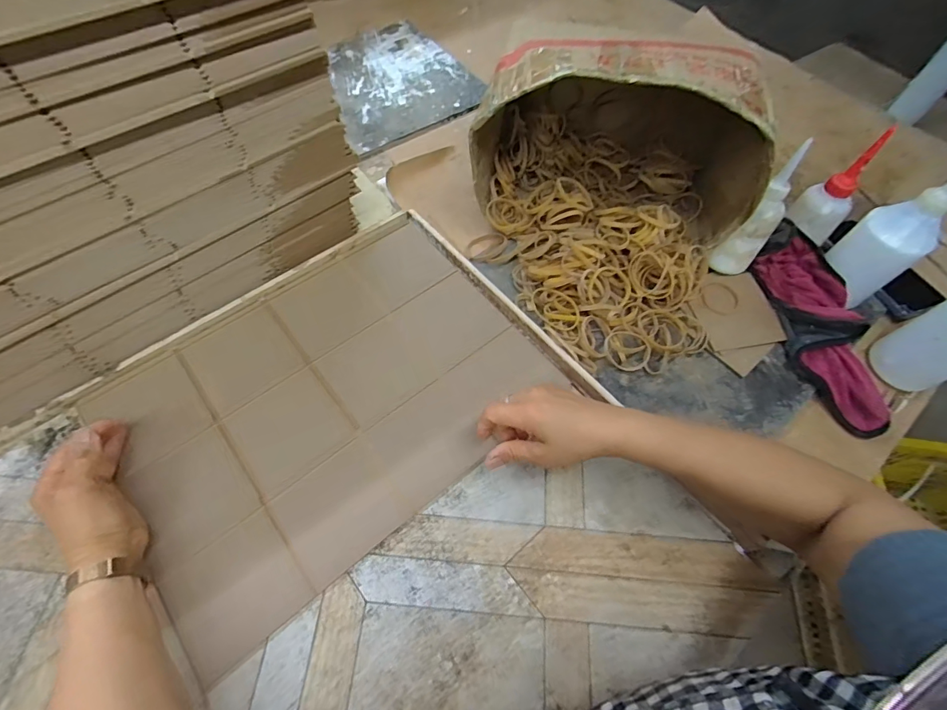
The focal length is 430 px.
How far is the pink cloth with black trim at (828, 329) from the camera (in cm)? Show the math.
Edges: (767, 242), (884, 432)
Real size ≈ 26.1 cm
Size in pixels = sqrt((884 - 767)^2 + (432 - 242)^2) = 223 px
Distance from the camera = focal length * real size / size in pixels = 430 * 26.1 / 223 = 50.3 cm
